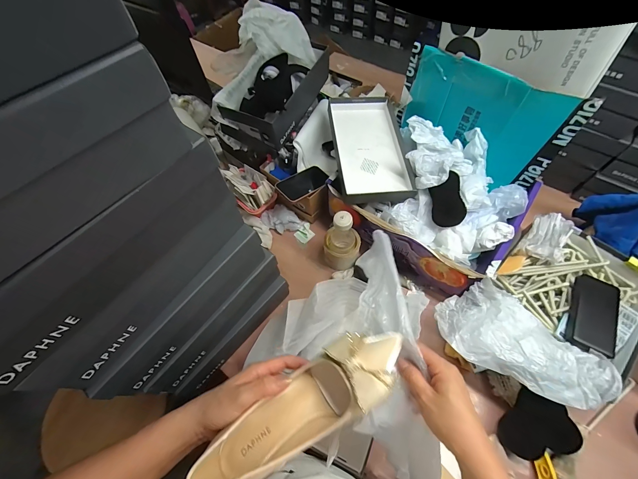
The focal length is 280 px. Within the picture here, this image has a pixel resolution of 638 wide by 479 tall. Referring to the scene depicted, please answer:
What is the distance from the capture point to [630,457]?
0.50 meters

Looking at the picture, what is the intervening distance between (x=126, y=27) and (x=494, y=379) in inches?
28.96

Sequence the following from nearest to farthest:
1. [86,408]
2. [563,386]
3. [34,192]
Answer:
1. [34,192]
2. [563,386]
3. [86,408]

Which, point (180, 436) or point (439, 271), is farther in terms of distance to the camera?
point (439, 271)

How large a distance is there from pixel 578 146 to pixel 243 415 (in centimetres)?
93.7

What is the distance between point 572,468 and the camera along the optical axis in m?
0.48

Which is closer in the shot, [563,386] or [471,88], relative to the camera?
[563,386]

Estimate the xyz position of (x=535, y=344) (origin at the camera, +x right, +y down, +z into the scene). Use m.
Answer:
(0.378, 0.183, 0.482)

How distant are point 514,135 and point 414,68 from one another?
0.878ft

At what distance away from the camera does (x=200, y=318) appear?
0.46m

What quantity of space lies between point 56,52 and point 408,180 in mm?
612

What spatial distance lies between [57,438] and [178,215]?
76.0cm

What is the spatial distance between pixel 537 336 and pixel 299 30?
878 millimetres

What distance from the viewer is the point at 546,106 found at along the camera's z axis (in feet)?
1.68

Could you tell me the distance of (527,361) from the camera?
47.1cm

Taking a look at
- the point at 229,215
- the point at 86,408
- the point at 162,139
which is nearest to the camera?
the point at 162,139

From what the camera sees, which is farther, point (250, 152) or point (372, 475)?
point (250, 152)

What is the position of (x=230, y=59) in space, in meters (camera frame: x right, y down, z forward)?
(-0.258, -0.523, 0.805)

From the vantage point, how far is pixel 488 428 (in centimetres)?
53.8

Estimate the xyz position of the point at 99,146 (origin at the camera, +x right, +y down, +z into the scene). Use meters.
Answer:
(-0.166, -0.070, 0.209)

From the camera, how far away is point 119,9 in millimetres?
183

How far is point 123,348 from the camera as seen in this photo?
365mm

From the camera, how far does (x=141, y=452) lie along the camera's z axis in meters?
0.29
